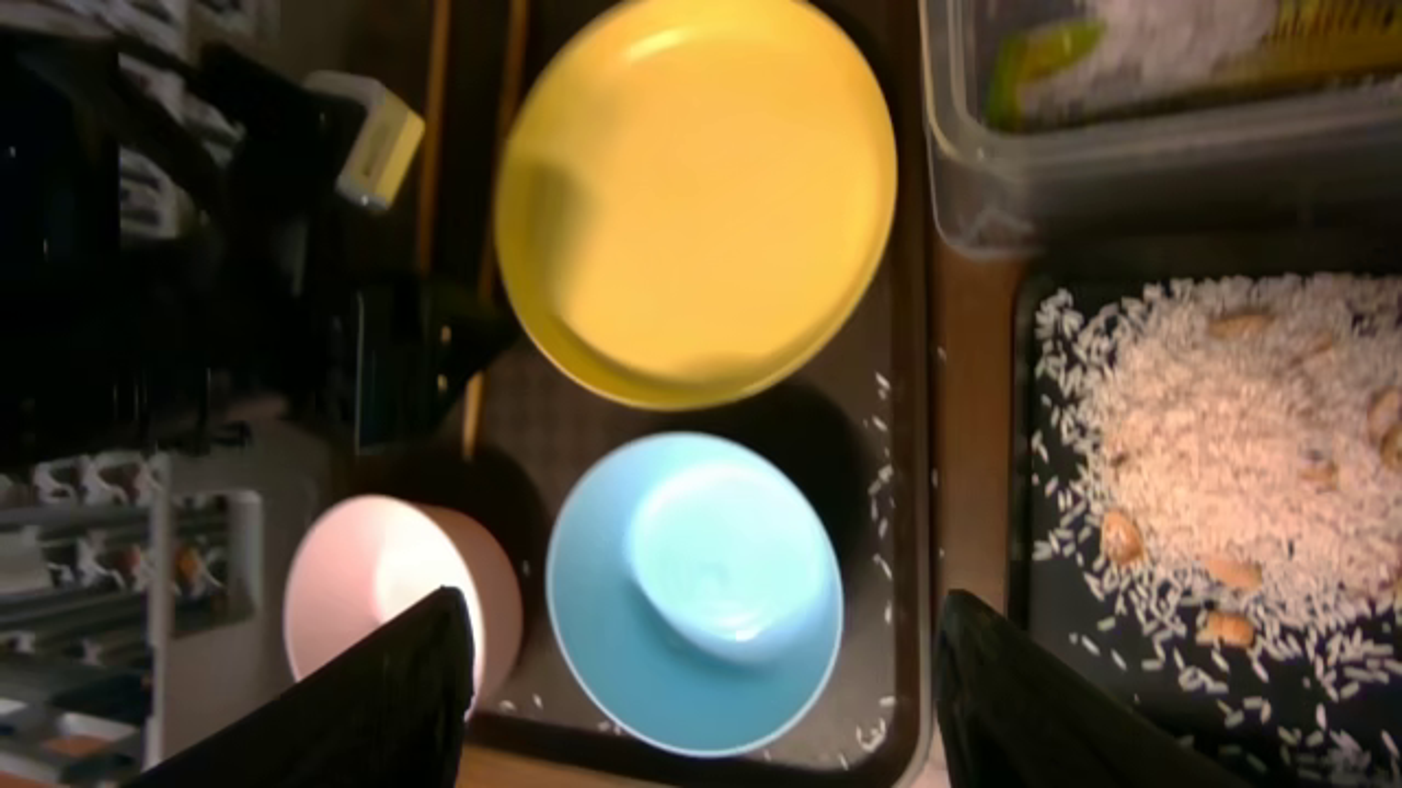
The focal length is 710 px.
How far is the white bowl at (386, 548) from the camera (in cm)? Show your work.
Real span ≈ 11.4 cm
Edge pixels: (289, 583), (520, 606)
Span in pixels = √((520 − 289)² + (606 − 583)²) = 232 px
Distance = focal length × real span ÷ span in pixels = 710 × 11.4 ÷ 232 = 34.9 cm
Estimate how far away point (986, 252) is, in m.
0.274
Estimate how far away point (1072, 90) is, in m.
0.241
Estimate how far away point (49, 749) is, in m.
0.351
